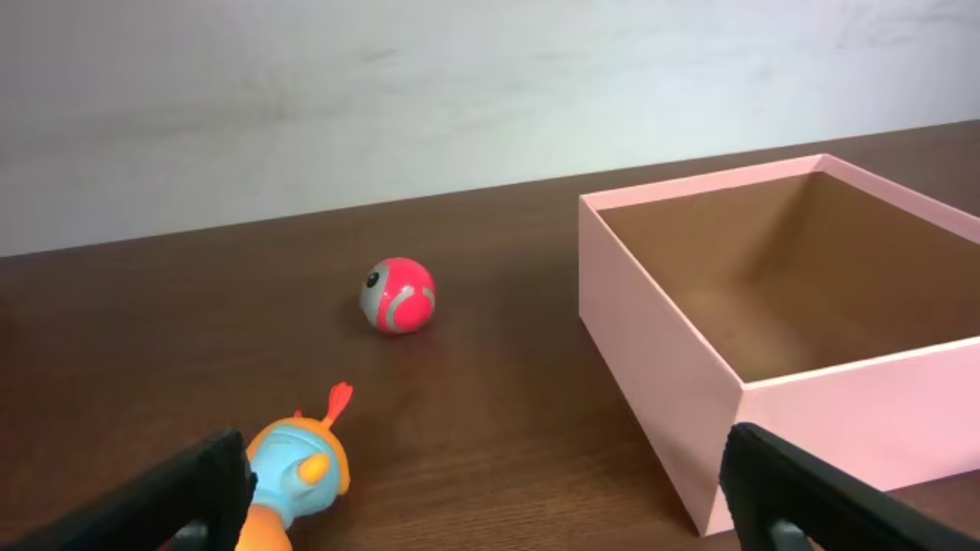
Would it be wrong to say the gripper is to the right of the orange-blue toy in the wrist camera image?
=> no
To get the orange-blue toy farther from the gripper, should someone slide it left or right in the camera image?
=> left
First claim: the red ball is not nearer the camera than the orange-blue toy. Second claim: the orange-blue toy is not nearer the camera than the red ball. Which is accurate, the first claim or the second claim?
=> the first claim
